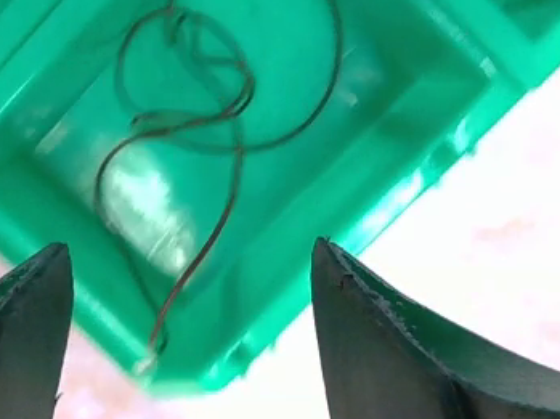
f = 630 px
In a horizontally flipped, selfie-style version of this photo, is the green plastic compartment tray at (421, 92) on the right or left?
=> left
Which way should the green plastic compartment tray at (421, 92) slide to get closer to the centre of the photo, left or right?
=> left
